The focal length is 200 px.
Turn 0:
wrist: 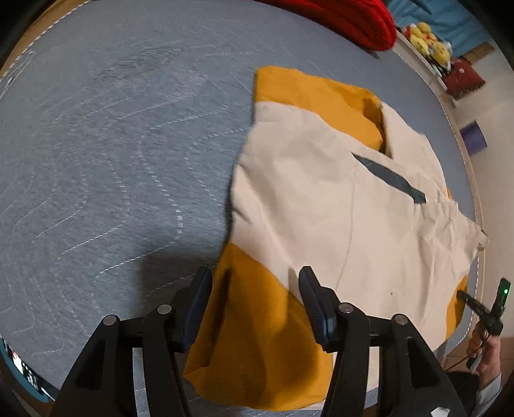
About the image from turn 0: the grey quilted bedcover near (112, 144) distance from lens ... 16 centimeters.
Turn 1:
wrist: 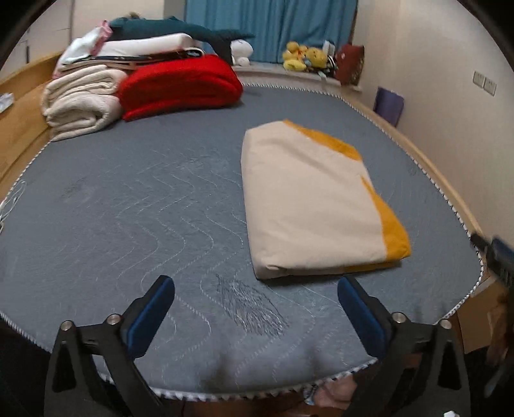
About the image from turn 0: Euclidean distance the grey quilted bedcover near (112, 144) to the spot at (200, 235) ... 14 centimeters.
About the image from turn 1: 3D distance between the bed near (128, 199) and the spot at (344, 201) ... 47 centimeters.
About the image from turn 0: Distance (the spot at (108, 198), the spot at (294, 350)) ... 20 centimeters.
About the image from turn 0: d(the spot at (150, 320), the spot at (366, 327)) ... 9 centimeters.
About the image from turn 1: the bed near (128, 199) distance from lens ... 40 centimeters.
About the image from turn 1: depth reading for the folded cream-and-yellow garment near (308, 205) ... 31 centimeters.
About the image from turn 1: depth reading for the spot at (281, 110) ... 86 centimeters.
